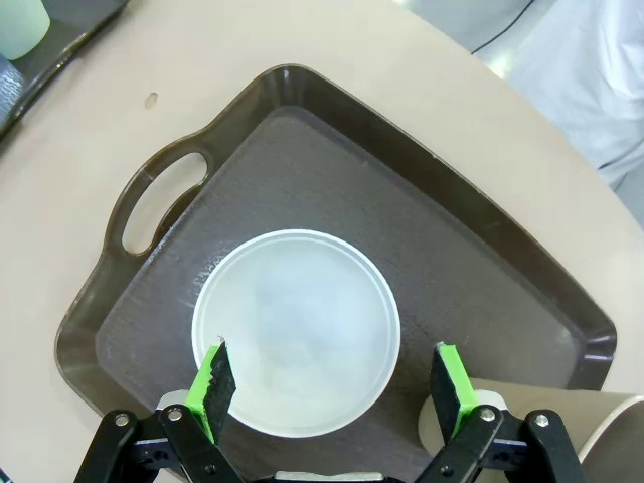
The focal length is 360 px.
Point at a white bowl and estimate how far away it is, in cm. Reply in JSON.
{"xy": [300, 306], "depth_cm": 23.0}
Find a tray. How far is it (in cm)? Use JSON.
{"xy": [300, 156], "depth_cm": 26.2}
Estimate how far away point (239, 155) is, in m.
0.257
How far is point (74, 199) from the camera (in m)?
0.235
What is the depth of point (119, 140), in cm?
24.8
